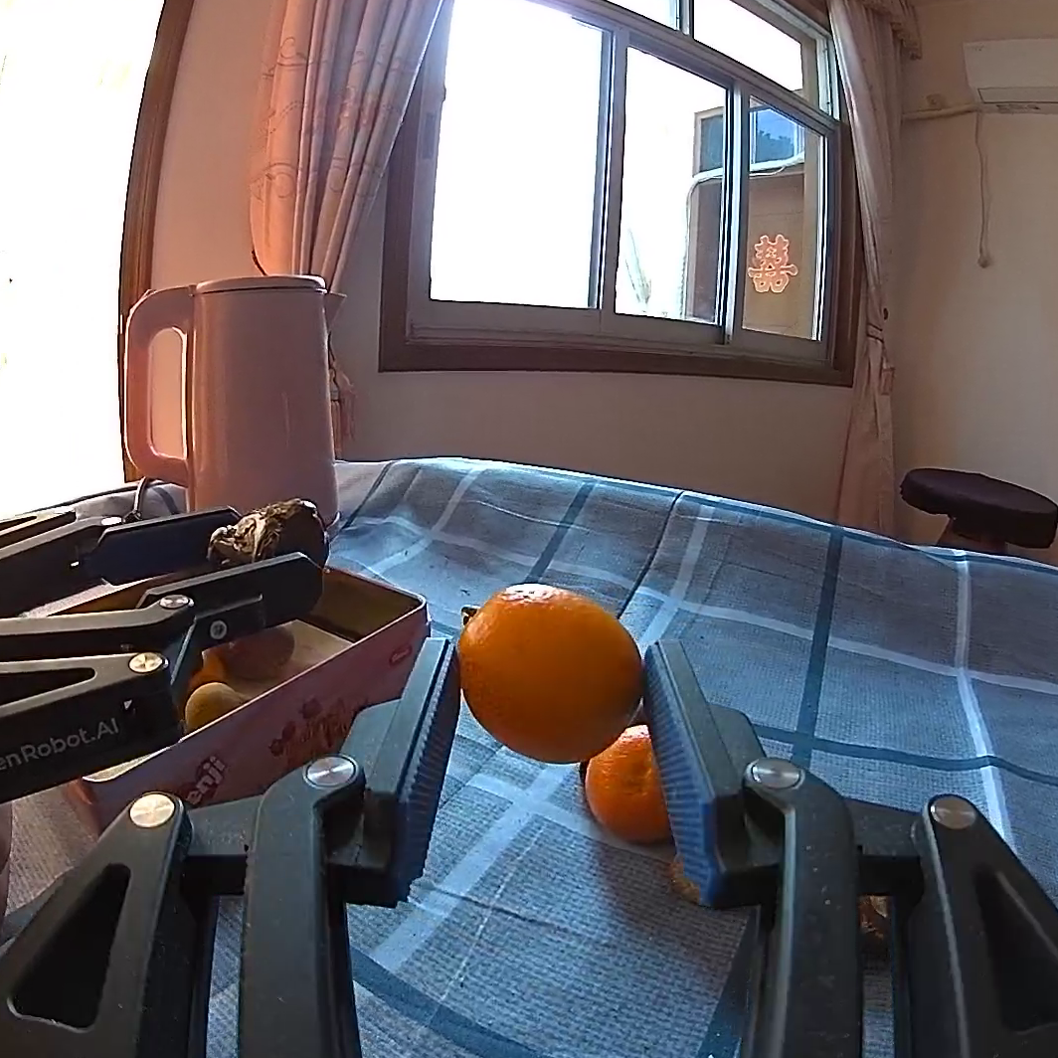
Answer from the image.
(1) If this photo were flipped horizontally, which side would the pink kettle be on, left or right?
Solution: right
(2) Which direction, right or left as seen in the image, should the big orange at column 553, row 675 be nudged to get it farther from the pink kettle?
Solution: right
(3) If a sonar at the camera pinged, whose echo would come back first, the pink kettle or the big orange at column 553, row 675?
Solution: the big orange
